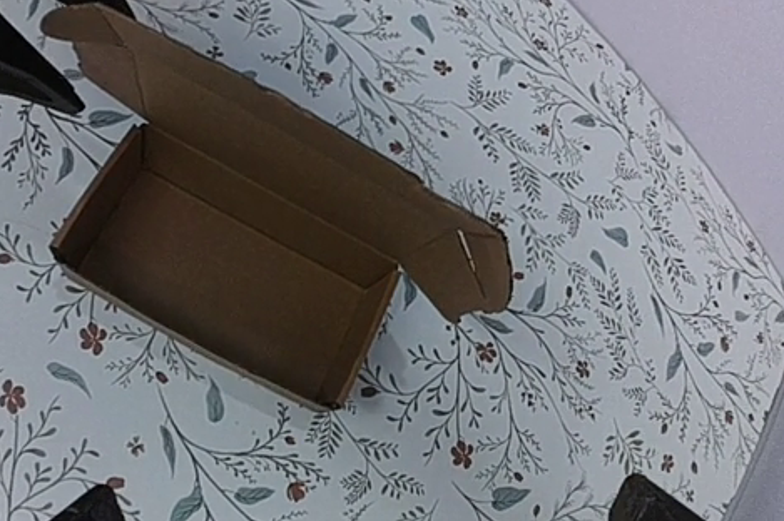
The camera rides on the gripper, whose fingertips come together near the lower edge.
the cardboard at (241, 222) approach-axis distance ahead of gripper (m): 0.271
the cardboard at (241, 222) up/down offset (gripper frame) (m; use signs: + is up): -0.064
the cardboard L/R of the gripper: left
